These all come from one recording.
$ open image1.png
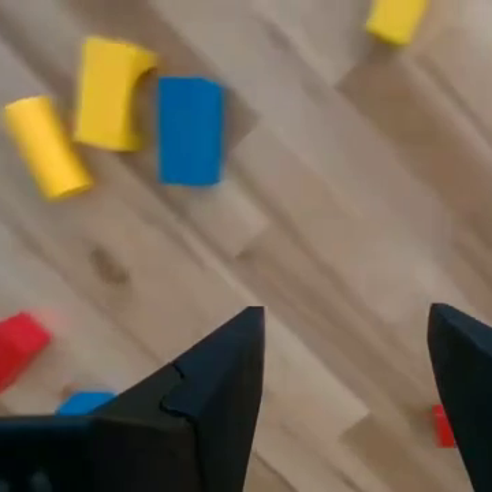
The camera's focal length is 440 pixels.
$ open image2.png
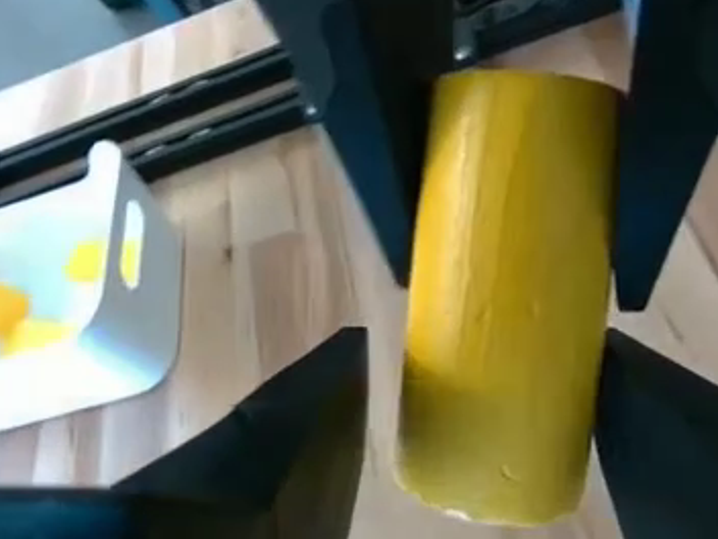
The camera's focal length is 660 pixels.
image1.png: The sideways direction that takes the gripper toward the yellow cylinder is left.
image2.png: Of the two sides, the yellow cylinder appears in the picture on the right.
